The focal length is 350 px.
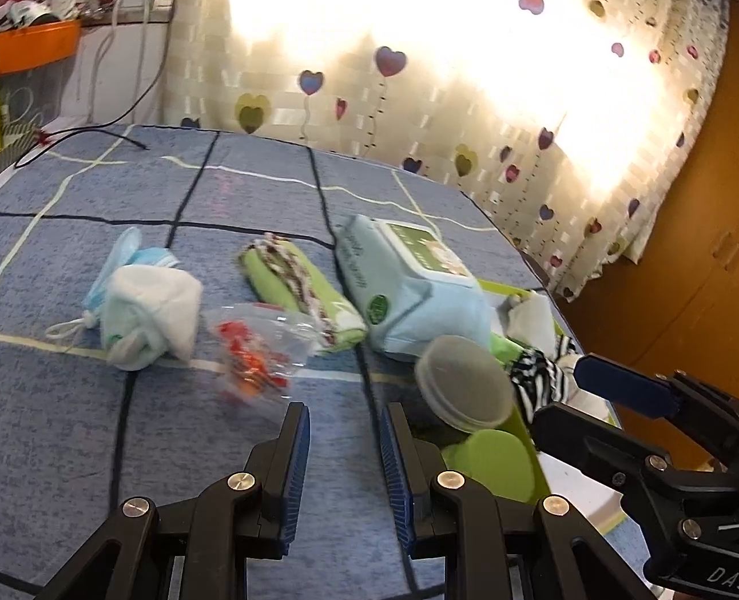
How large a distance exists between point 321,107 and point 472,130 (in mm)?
344

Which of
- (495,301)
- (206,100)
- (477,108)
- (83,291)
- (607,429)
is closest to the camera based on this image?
(607,429)

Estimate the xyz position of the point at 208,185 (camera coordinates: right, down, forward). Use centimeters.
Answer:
(-18.9, -14.1, 37.4)

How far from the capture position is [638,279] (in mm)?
865

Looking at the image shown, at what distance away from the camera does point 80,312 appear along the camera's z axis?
0.631 ft

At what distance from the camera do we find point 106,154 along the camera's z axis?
35.3cm

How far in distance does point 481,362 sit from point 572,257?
3.105 feet

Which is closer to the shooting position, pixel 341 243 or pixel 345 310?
pixel 345 310

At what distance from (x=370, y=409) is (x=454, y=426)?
0.216ft

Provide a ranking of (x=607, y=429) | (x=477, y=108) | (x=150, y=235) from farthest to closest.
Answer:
(x=477, y=108), (x=150, y=235), (x=607, y=429)

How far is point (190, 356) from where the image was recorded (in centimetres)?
19.8

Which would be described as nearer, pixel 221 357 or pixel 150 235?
pixel 221 357

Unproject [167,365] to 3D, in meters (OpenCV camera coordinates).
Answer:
(-0.130, 0.041, 0.197)

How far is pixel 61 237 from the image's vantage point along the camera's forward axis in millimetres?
229

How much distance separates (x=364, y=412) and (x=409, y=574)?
4.48 inches

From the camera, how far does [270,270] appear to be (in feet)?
0.858

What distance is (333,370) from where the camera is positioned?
9.77 inches

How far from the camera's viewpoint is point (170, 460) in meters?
0.156

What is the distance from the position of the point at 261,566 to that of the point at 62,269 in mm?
269

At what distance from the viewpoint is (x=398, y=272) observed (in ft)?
0.882

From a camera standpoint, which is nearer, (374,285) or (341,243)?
(374,285)

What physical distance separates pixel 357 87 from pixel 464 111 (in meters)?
0.236

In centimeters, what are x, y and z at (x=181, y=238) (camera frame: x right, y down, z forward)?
(-17.2, -6.0, 28.8)
